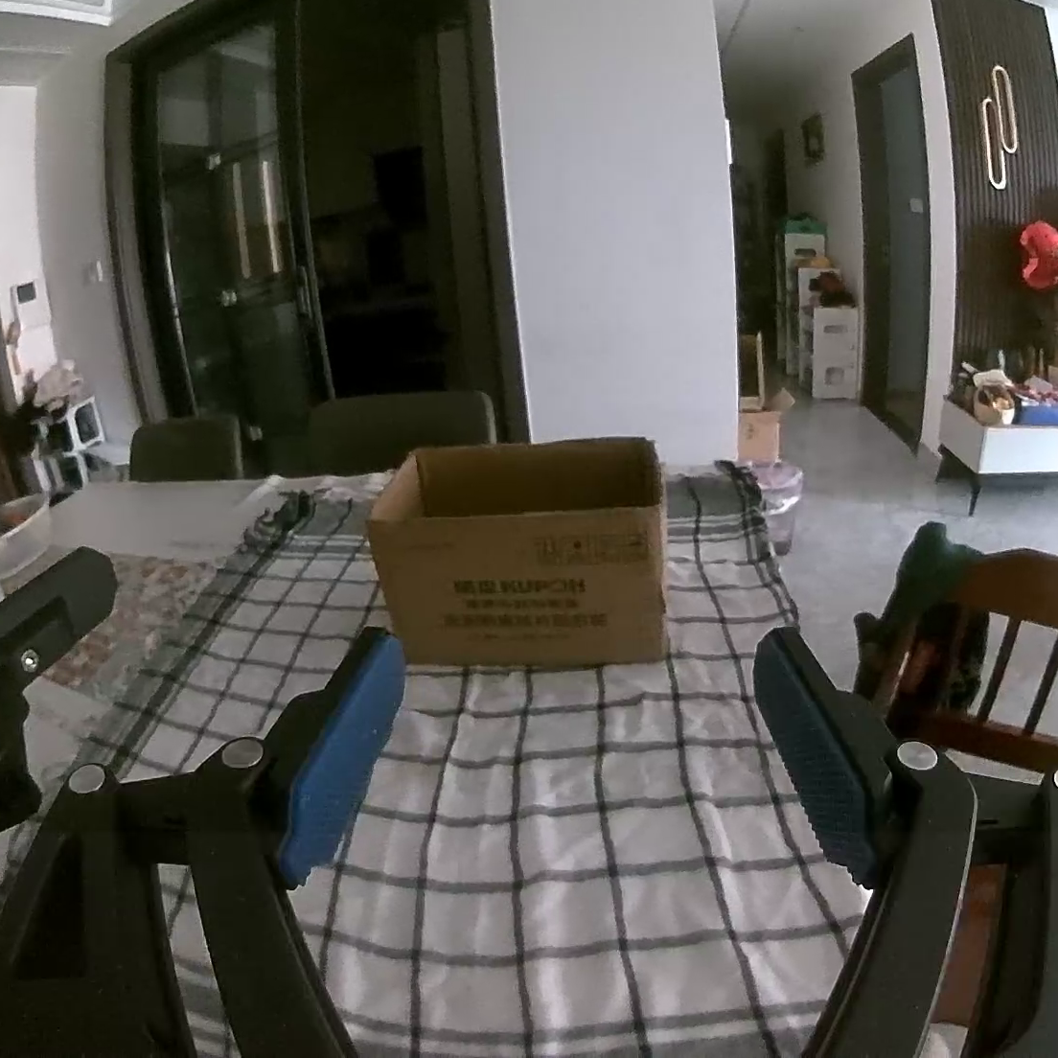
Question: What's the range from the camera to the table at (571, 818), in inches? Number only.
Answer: 13.3

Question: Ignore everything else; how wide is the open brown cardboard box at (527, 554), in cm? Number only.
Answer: 22.8

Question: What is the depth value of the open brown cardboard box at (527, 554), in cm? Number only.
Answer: 43.6

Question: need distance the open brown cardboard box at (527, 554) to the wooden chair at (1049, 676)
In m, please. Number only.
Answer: 0.508

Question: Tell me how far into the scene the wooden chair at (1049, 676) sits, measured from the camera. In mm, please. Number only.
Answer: 408

